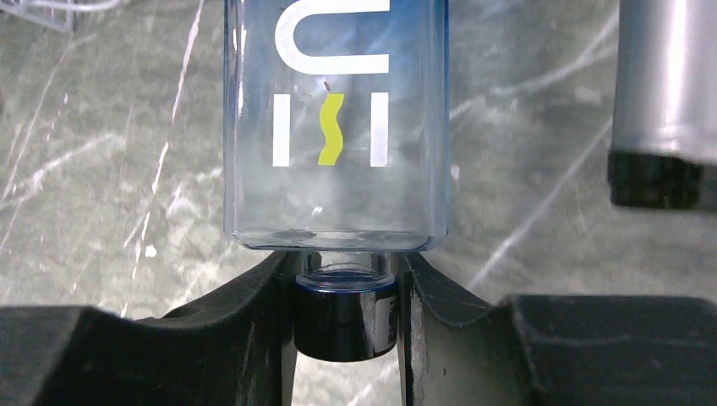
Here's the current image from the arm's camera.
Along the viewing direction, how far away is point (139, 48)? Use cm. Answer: approx. 22.0 cm
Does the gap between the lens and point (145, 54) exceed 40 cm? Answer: no
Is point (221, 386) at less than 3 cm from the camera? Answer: no
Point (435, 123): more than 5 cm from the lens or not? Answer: yes
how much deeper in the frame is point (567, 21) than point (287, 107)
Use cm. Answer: approx. 4.5 cm
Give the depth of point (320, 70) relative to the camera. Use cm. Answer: approx. 9.0 cm
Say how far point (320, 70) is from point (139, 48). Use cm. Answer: approx. 19.0 cm
